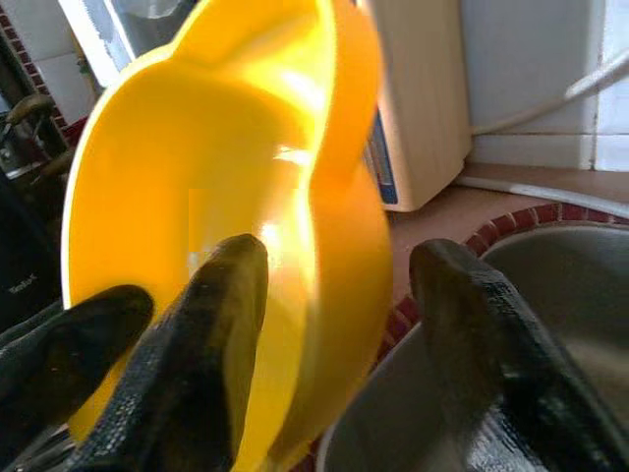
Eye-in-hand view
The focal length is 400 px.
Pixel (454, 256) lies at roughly 87 millimetres from the camera.
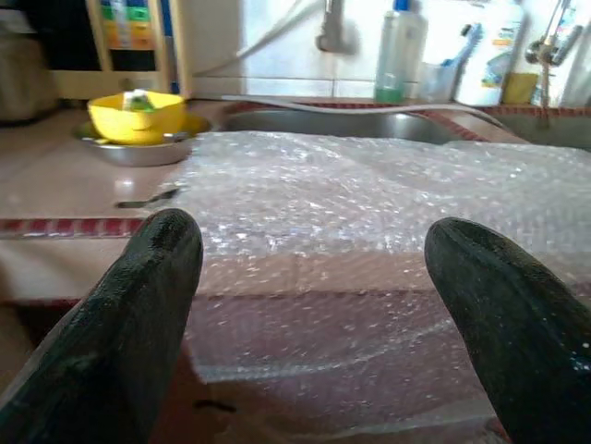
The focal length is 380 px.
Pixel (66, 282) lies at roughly 332 millimetres from the camera.
